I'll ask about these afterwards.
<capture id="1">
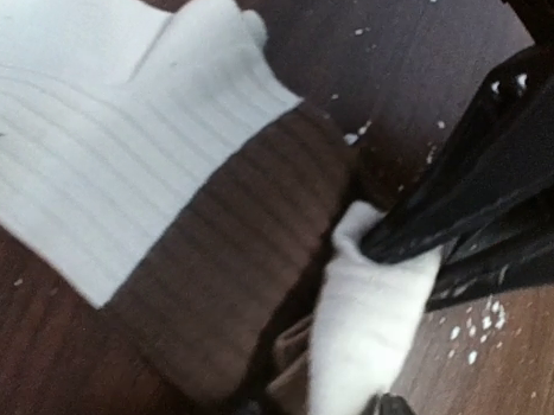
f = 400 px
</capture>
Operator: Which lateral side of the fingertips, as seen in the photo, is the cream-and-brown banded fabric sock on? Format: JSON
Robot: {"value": "left"}
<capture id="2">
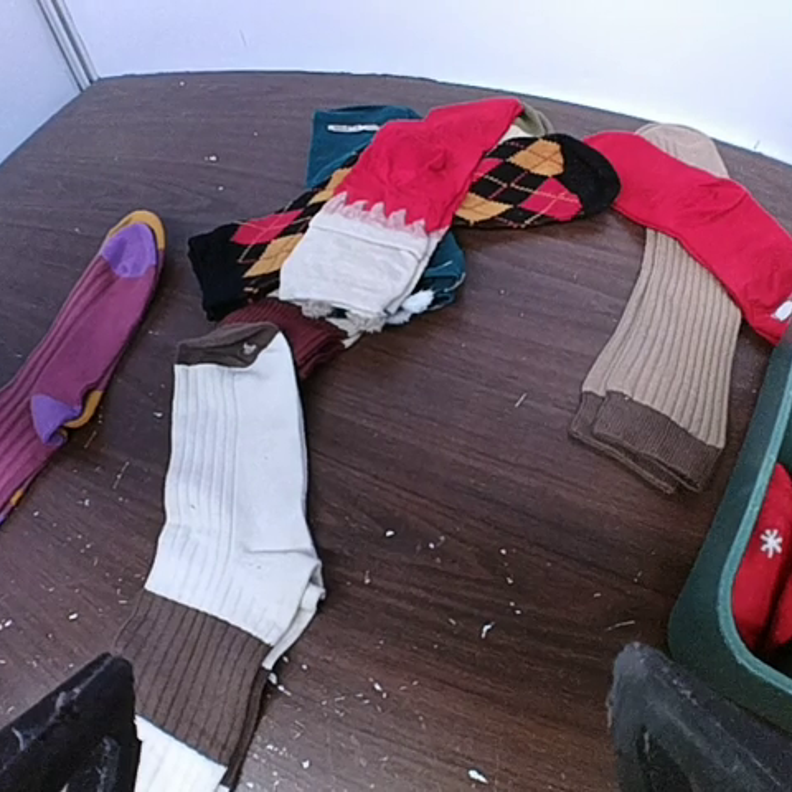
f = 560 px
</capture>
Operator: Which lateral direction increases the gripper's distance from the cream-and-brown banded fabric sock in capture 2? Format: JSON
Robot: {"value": "right"}
